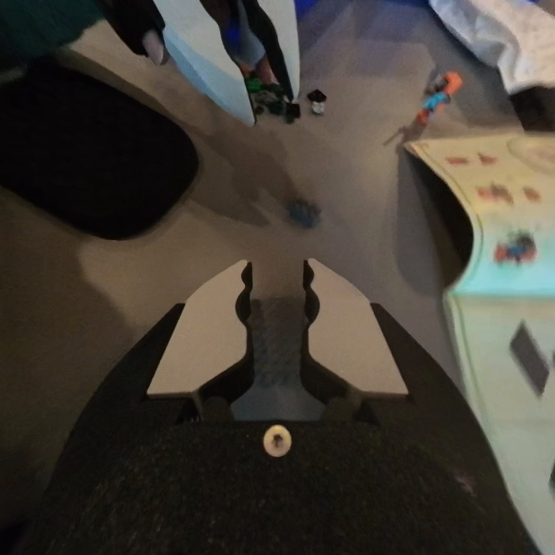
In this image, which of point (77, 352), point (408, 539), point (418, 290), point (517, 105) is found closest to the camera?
point (408, 539)

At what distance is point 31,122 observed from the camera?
0.199 m

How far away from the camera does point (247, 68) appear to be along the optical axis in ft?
0.853

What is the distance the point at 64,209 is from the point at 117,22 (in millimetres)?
130

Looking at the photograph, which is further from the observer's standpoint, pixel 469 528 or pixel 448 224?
pixel 448 224

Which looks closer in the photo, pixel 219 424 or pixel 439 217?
pixel 219 424

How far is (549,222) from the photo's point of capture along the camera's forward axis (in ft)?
0.608

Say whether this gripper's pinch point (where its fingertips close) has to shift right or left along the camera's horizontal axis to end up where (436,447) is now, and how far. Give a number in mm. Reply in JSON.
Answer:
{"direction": "right", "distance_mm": 35}

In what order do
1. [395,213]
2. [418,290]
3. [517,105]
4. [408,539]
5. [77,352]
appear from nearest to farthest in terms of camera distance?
[408,539]
[77,352]
[418,290]
[395,213]
[517,105]

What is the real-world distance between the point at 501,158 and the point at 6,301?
0.435m

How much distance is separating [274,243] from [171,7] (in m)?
0.145

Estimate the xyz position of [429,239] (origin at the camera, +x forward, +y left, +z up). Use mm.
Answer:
(223, -145, 36)

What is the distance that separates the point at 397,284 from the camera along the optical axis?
205mm

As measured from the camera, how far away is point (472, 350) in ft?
0.618

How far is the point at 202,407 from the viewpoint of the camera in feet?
0.209

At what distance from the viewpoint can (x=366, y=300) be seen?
96 mm

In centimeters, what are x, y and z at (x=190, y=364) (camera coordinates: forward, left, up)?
(7.0, 2.6, -2.6)

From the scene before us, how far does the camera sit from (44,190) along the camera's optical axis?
18.3 cm

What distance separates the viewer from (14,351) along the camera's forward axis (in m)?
0.161

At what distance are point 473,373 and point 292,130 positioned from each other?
27.9 cm

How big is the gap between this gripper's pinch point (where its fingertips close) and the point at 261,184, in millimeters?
115

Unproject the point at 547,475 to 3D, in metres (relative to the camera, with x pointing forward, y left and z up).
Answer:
(0.167, -0.193, -0.142)

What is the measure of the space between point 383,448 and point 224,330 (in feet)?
0.180

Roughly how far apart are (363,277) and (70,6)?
0.329m

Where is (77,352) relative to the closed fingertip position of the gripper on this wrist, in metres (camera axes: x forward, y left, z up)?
(0.020, 0.142, -0.062)

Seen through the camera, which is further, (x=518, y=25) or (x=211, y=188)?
(x=518, y=25)

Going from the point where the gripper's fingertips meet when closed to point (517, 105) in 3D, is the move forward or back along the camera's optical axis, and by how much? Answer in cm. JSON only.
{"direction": "forward", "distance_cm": 15.3}
